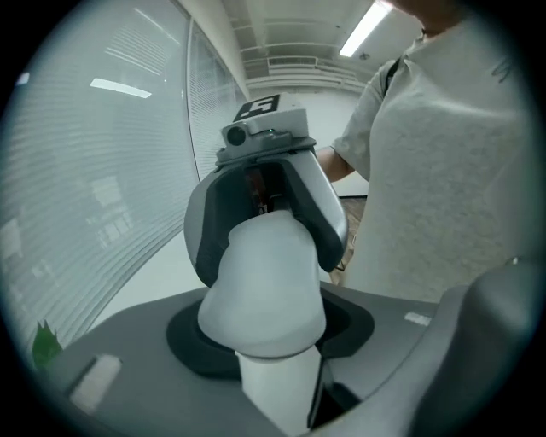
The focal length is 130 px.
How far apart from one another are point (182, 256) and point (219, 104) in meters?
1.31

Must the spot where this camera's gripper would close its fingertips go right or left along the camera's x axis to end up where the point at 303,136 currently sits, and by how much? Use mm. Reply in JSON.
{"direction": "right", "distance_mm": 25}

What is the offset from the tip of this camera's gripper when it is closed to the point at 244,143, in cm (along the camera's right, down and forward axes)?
(-3.7, -12.8, 1.0)

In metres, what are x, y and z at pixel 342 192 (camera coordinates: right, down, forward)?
(1.788, -0.626, 3.017)

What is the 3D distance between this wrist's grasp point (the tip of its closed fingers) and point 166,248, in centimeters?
52.1

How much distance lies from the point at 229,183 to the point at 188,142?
761 millimetres

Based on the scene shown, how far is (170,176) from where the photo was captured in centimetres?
48.8

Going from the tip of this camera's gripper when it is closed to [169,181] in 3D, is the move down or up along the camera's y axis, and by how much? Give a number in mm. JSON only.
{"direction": "up", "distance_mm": 216}

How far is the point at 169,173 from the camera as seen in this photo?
1.584 feet

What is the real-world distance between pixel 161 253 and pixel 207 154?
712 mm

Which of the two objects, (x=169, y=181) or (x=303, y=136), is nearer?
(x=303, y=136)

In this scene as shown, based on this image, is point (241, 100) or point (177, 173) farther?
point (241, 100)

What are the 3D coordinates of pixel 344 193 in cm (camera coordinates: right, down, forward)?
(183.9, -60.7, 302.0)

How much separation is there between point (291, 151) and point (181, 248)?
0.50 meters

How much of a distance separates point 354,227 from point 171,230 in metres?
2.19

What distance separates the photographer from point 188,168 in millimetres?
612

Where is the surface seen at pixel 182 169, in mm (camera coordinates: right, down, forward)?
(-468, -249, 572)

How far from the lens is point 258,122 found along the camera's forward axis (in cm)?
11.4

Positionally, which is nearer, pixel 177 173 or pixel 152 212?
pixel 152 212

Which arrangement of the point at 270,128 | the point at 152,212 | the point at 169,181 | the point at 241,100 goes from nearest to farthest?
the point at 270,128, the point at 152,212, the point at 169,181, the point at 241,100

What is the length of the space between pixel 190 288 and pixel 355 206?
310.6 cm

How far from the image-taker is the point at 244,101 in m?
1.77

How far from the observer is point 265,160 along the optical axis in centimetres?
11.3

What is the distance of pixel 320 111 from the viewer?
228.7 cm

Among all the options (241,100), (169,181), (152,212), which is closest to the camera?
(152,212)

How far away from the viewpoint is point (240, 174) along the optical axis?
0.388 feet

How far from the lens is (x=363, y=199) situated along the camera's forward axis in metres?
2.98
